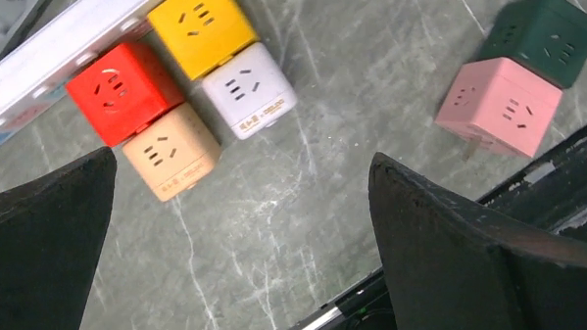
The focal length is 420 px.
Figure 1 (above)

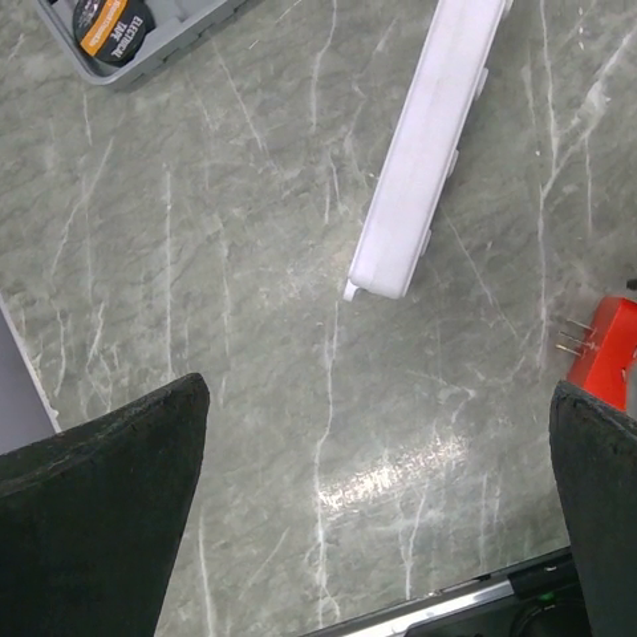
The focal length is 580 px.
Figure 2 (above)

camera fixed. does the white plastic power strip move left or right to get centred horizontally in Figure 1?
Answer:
right
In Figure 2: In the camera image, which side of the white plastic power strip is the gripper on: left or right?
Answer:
left
